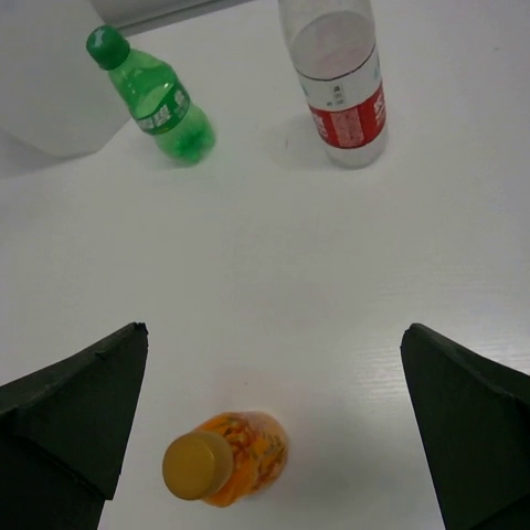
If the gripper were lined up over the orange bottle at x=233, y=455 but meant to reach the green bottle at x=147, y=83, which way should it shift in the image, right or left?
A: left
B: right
A
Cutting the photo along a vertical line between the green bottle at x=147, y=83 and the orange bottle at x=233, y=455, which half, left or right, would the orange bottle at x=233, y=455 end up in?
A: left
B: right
B
